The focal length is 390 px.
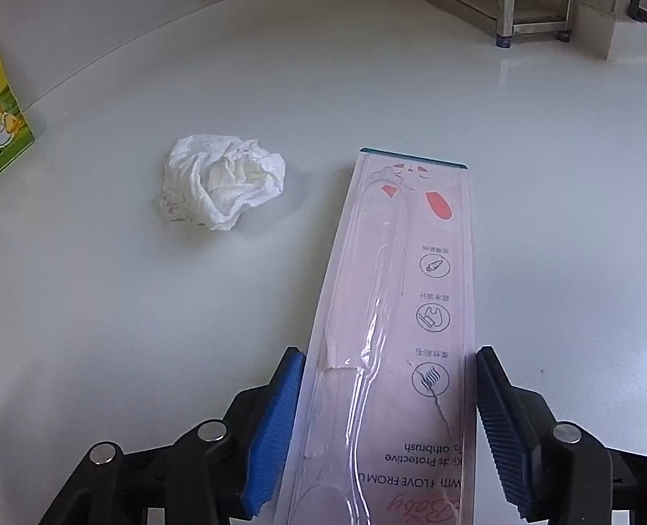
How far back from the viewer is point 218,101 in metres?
0.272

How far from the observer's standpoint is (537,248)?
142 millimetres

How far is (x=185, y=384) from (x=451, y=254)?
0.117 m

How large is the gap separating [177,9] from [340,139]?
32.1 cm

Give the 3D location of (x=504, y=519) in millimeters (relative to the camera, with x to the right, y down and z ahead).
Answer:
(52, 80, 89)

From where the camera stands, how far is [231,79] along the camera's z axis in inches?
11.53

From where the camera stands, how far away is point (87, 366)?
15.8 centimetres

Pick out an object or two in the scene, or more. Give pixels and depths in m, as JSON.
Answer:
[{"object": "bench", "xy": [636, 193], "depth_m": 0.146}, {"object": "flat toothbrush package", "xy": [400, 343], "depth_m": 0.119}]

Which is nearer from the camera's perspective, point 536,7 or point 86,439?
point 86,439

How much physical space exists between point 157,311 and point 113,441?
0.063 metres

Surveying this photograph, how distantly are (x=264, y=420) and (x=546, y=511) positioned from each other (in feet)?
0.217

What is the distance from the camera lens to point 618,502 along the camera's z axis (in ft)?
0.164

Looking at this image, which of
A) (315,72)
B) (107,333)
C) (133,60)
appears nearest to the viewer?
(107,333)

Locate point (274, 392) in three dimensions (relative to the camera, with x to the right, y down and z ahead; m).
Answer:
(-0.014, 0.034, 0.096)

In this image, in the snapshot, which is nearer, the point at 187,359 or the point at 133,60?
the point at 187,359

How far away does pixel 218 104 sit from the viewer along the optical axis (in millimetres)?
269

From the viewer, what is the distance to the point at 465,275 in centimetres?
13.4

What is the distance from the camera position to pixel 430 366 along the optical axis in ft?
0.370
